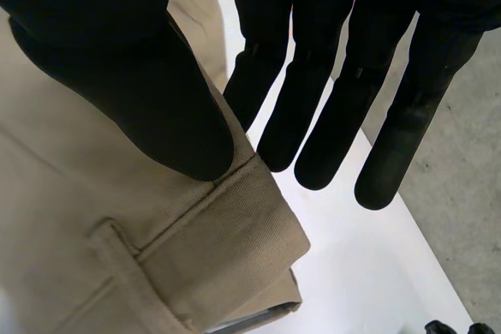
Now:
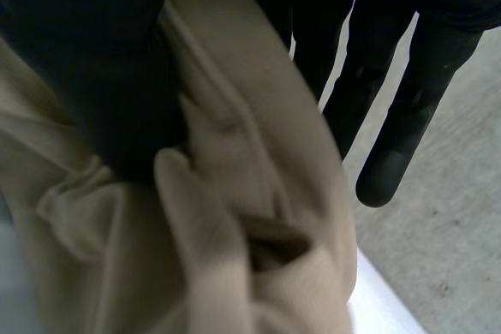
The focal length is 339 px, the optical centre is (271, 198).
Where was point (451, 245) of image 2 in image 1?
[439, 128]
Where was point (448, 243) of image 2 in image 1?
[436, 126]
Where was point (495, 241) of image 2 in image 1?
[478, 126]
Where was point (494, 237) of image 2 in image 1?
[478, 123]
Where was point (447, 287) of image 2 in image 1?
[428, 164]
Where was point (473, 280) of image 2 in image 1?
[450, 160]
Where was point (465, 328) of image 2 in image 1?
[435, 198]
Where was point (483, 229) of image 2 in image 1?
[470, 115]
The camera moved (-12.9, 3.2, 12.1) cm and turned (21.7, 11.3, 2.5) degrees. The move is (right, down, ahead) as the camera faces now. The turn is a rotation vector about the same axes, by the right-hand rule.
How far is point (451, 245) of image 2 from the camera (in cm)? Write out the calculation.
In image 1: (439, 128)
Lens distortion: small
Without the rotation = (439, 128) rotated by (-21.7, -11.3, -2.5) degrees = (361, 253)
Disparity in x = 361 - 451 = -90 px
Pixels from centre = 361 - 271 = 90 px
Depth = (focal length · move right - pixels from centre · move ahead) / disparity = (339 · (-12.9) - 90 · 12.1) / (-90) = (-4373.1 - 1089) / (-90) = -5462.1 / (-90) = 60.7 cm
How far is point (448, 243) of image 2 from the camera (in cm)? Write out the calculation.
In image 1: (436, 126)
Lens distortion: small
Without the rotation = (436, 126) rotated by (-21.7, -11.3, -2.5) degrees = (358, 252)
Disparity in x = 358 - 448 = -90 px
Pixels from centre = 358 - 271 = 87 px
Depth = (focal length · move right - pixels from centre · move ahead) / disparity = (339 · (-12.9) - 87 · 12.1) / (-90) = (-4373.1 - 1052.7) / (-90) = -5425.8 / (-90) = 60.3 cm
